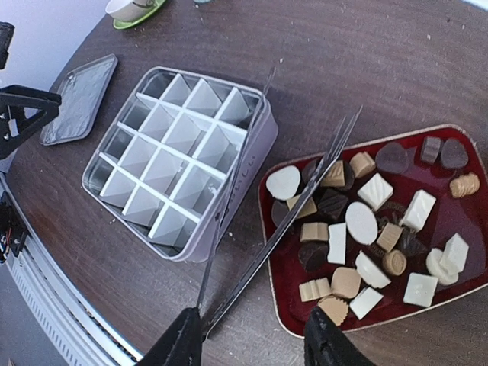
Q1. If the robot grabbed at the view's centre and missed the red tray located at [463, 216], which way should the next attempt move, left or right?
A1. right

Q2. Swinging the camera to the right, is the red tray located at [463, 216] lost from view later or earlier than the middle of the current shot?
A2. later

